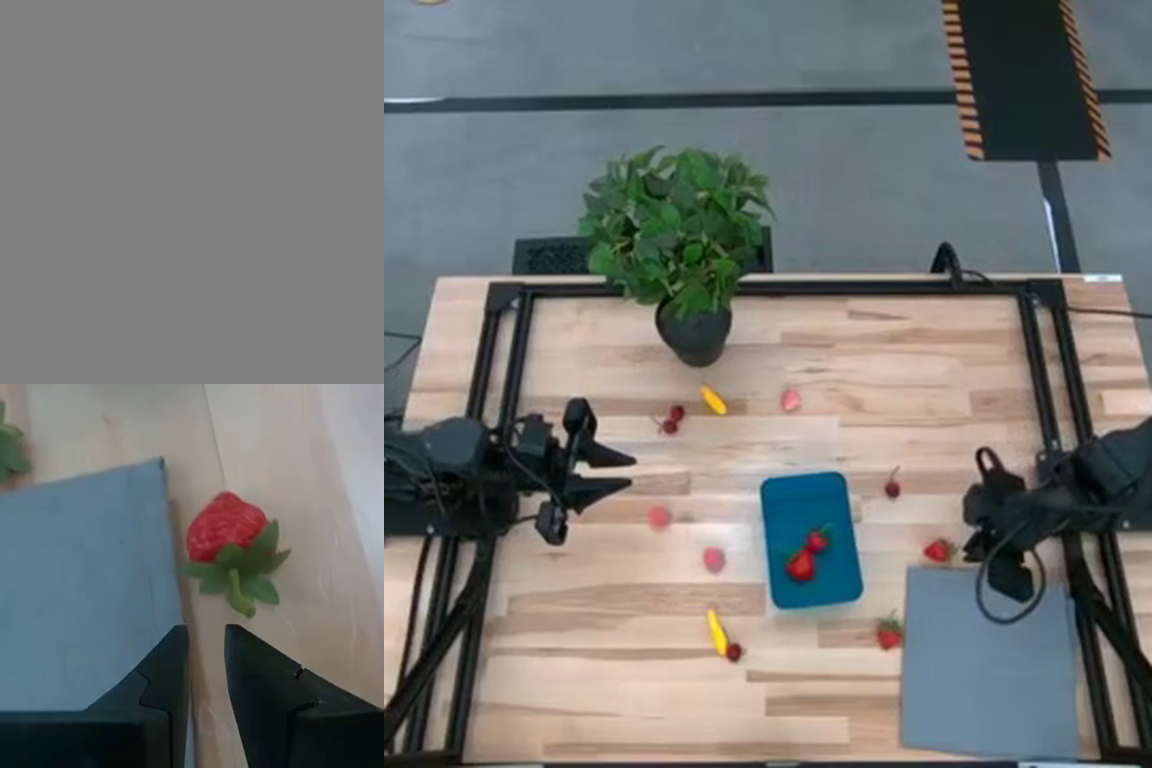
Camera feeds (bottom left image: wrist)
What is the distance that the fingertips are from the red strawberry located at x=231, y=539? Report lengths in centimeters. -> about 3.2 cm
